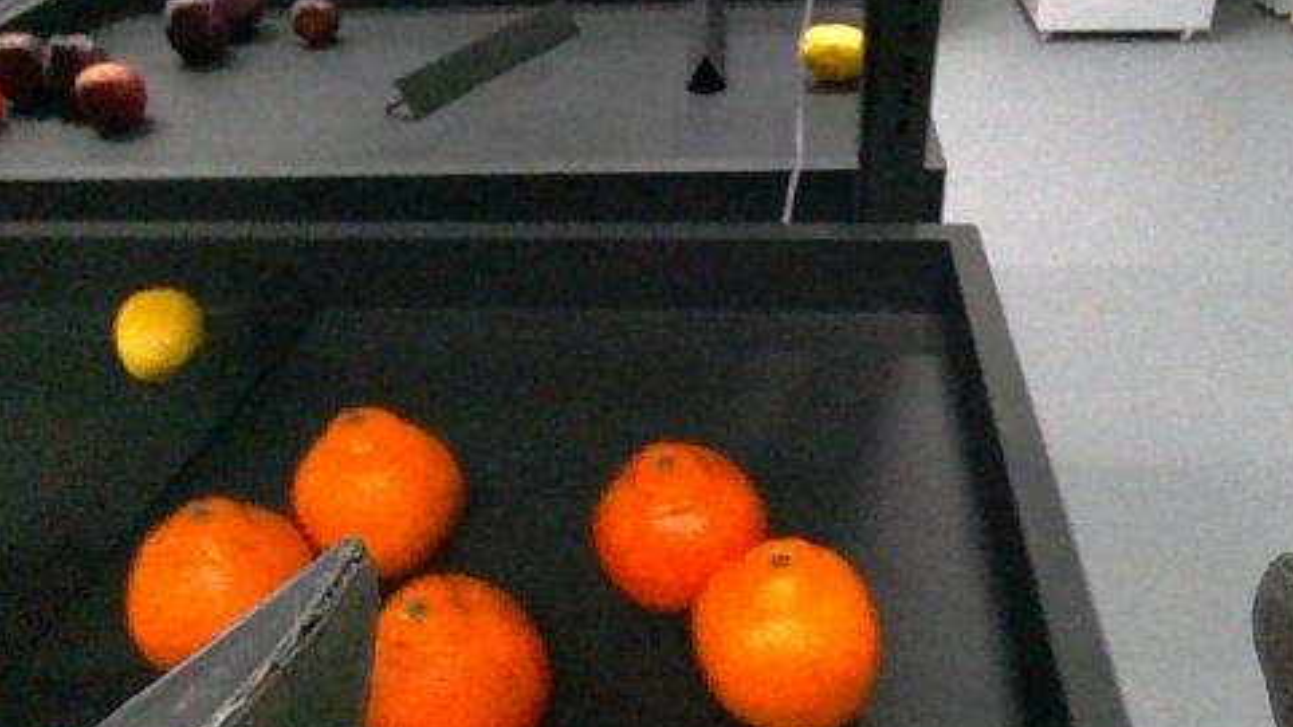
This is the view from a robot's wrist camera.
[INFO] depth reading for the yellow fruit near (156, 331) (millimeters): 822
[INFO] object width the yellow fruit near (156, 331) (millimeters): 68
